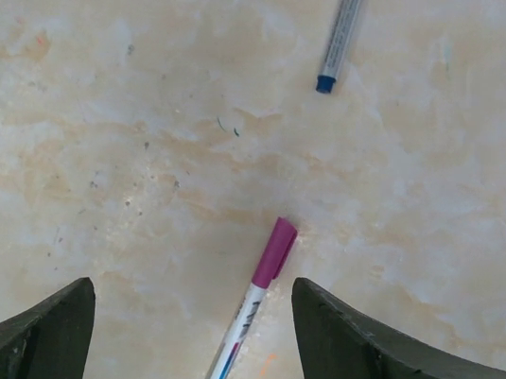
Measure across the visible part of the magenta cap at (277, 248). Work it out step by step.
Physical size: about 4.2 cm
Edge pixels: (261, 288), (289, 222)
Apparent size = sqrt((289 - 261)^2 + (288 - 222)^2) = 72 px
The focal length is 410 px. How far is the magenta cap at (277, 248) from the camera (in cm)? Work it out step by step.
Distance = focal length * physical size / apparent size = 410 * 4.2 / 72 = 23.9 cm
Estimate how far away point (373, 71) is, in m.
0.23
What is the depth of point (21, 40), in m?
0.25
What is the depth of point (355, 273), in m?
0.24
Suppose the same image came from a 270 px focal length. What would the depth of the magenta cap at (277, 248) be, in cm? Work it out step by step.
Distance = focal length * physical size / apparent size = 270 * 4.2 / 72 = 15.8 cm
